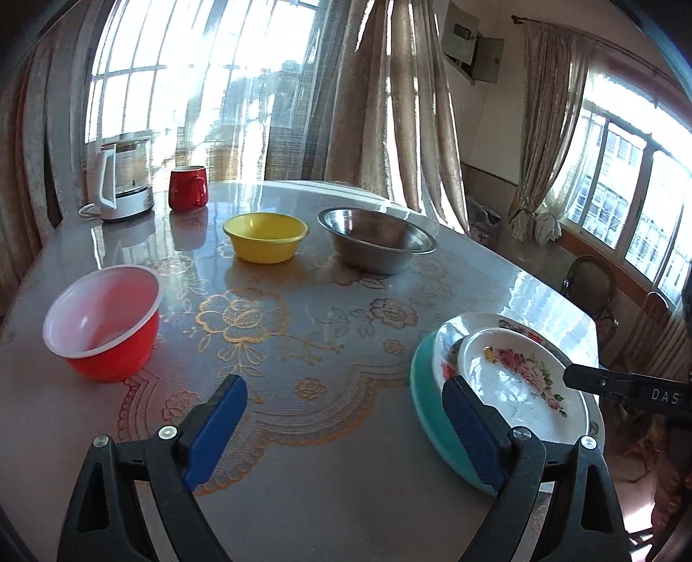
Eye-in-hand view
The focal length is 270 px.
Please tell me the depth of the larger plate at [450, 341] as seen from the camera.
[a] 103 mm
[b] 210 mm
[b]
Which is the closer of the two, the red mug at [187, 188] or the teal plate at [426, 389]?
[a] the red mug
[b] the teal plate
[b]
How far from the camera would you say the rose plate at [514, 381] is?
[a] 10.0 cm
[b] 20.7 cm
[b]
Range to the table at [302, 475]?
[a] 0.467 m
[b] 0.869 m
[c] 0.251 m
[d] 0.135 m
[d]
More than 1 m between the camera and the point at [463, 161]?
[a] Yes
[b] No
[a]
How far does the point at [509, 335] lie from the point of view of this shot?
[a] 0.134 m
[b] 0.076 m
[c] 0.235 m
[c]
